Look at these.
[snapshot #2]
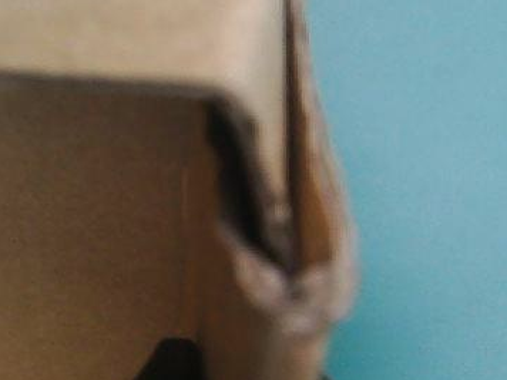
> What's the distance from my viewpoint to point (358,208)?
~23.5 cm
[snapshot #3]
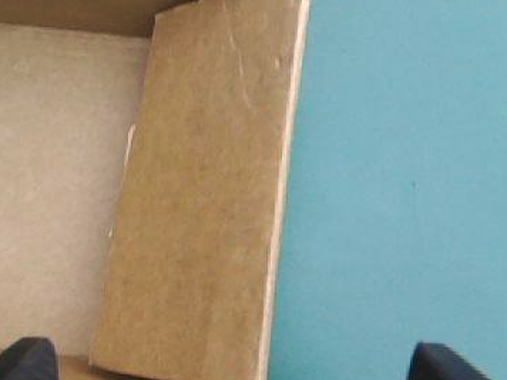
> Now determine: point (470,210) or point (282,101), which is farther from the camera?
point (470,210)
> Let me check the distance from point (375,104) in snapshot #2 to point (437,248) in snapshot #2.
~5.2 cm
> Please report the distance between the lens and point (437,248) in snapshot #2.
~23.2 cm
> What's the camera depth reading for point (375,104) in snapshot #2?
~23.7 cm
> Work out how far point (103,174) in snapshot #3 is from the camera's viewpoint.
~36.5 cm
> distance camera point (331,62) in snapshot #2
~23.9 cm
